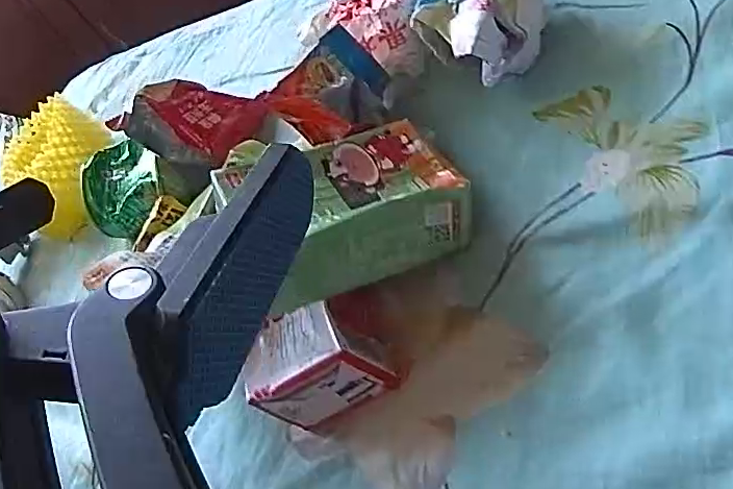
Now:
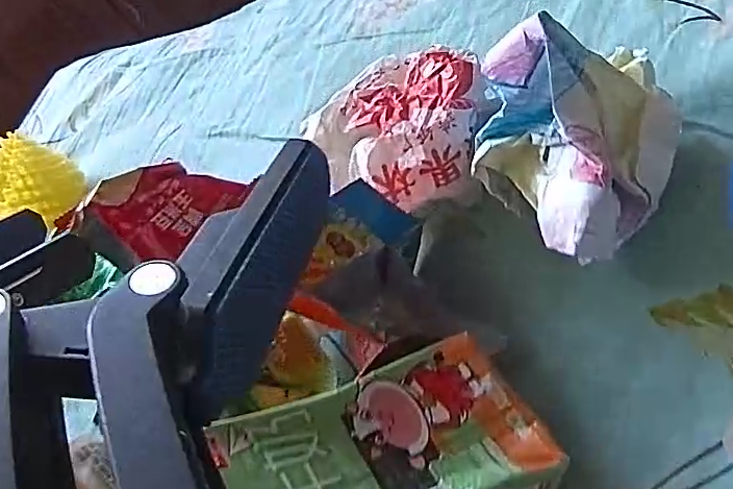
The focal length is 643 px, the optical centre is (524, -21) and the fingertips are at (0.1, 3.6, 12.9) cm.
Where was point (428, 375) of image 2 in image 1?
[380, 142]
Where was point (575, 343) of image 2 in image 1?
[484, 141]
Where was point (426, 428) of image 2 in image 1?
[376, 171]
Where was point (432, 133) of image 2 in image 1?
[386, 11]
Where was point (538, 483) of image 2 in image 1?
[451, 203]
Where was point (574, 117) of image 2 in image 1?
out of view
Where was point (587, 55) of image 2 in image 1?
out of view
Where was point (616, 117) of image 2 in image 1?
out of view
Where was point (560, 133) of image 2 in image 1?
out of view
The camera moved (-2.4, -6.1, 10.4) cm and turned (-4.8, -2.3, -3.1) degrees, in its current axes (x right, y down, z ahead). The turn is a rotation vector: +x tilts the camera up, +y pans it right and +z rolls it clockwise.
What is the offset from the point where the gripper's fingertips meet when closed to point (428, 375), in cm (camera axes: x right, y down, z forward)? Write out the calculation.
Same point in image 1: (380, 142)
Lens distortion: too large to triangulate
Estimated depth ≈ 13.9 cm
Right of the camera ≈ -2.4 cm
Down from the camera ≈ 10.0 cm
From the fingertips = (right, down, depth) - fingertips = (-2.4, 10.0, 13.9) - (0.1, 3.6, 12.9) = (-2.5, 6.4, 1.0) cm
Between the fingers? no
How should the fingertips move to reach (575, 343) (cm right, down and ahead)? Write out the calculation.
Same point in image 1: (484, 141)
Lens distortion: too large to triangulate
Estimated depth ≈ 16.5 cm
Right of the camera ≈ 1.5 cm
Down from the camera ≈ 10.6 cm
From the fingertips = (right, down, depth) - fingertips = (1.5, 10.6, 16.5) - (0.1, 3.6, 12.9) = (1.4, 7.0, 3.6) cm
Between the fingers? no
